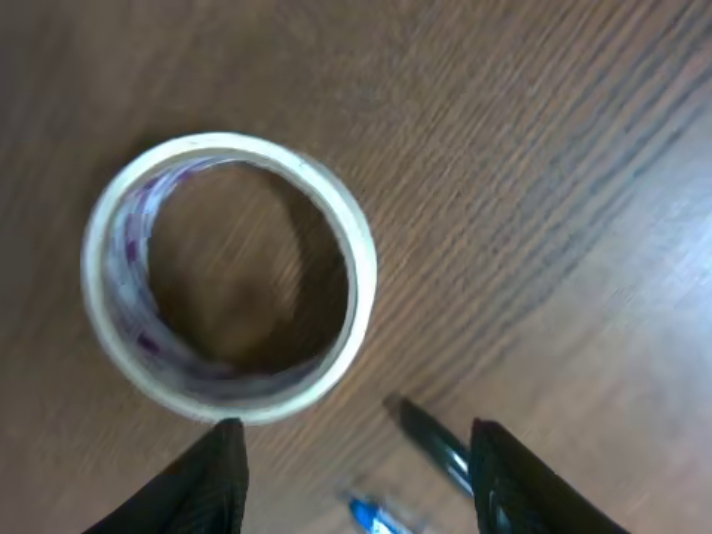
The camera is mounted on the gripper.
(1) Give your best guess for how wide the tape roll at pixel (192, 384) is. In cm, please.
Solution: approximately 9.2 cm
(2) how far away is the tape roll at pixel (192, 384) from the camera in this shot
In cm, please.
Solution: approximately 16.0 cm
